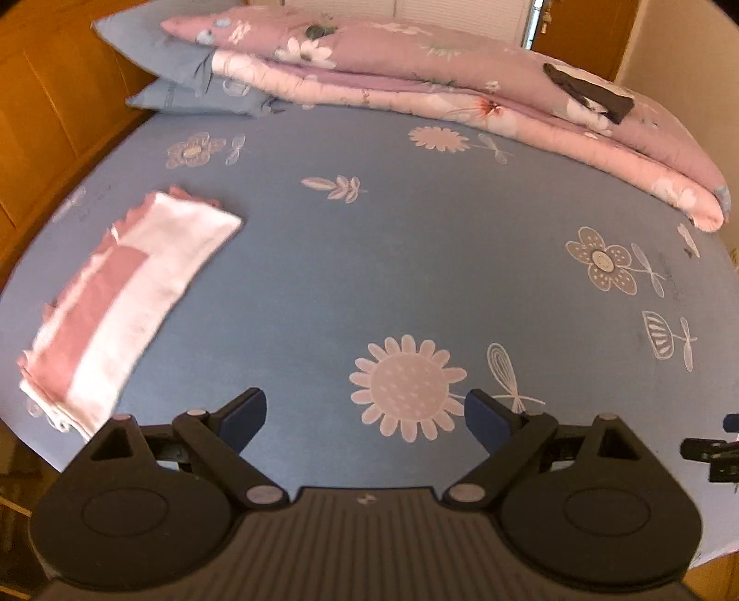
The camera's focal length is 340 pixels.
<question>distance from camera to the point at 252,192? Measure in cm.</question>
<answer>about 61.2 cm</answer>
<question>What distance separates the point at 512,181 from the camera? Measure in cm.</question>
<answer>about 67.0 cm</answer>
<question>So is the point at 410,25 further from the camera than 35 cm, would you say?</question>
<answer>yep</answer>
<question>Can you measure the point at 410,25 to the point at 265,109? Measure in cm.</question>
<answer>about 51.9 cm</answer>
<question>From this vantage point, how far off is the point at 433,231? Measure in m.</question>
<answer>about 0.571 m</answer>
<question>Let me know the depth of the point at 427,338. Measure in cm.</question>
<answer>about 46.7 cm</answer>
